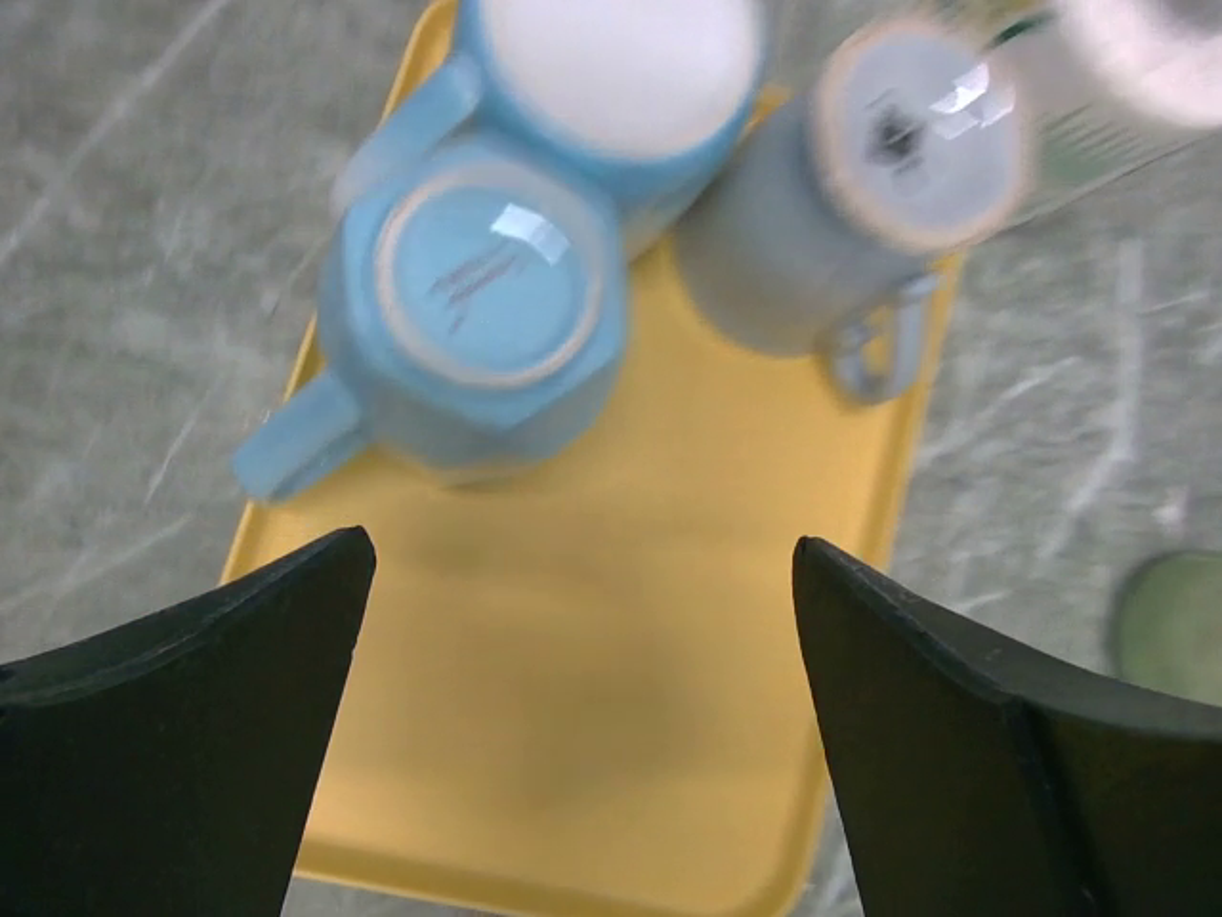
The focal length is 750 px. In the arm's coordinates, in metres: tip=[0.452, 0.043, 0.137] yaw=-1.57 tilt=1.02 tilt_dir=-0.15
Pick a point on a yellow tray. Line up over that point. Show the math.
Yellow tray: pixel (575, 726)
Spot straight below the gripper: (513, 550)
Offset right in the image ≈ 0.025 m
Offset up in the image ≈ -0.062 m
Image right, in the arm's axes = (cos(yaw), sin(yaw)) = (cos(-1.57), sin(-1.57)) = (0.001, -1.000)
Image up, in the arm's axes = (-sin(yaw), cos(yaw)) = (1.000, 0.001)
Move = offset right × image right + offset up × image up = 0.025 × (0.001, -1.000) + (-0.062) × (1.000, 0.001) = (-0.062, -0.025) m
New position = tip + move = (0.452, 0.043) + (-0.062, -0.025) = (0.390, 0.018) m
Length of the move = √((-0.062)² + (-0.025)²) = 0.067 m
Lined up to begin with (within 0.02 m)? 0.067 ≥ 0.02, so no
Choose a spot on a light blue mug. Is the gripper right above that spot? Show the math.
Light blue mug: pixel (631, 94)
Spot straight below the gripper: (513, 550)
Offset right in the image ≈ 0.015 m
Offset up in the image ≈ 0.114 m
Image right, in the arm's axes = (cos(yaw), sin(yaw)) = (cos(-1.57), sin(-1.57)) = (0.001, -1.000)
Image up, in the arm's axes = (-sin(yaw), cos(yaw)) = (1.000, 0.001)
Move = offset right × image right + offset up × image up = 0.015 × (0.001, -1.000) + 0.114 × (1.000, 0.001) = (0.114, -0.015) m
New position = tip + move = (0.452, 0.043) + (0.114, -0.015) = (0.566, 0.028) m
Length of the move = √(0.114² + (-0.015)²) = 0.115 m
Lined up (within 0.02 m)? 0.115 ≥ 0.02, so no
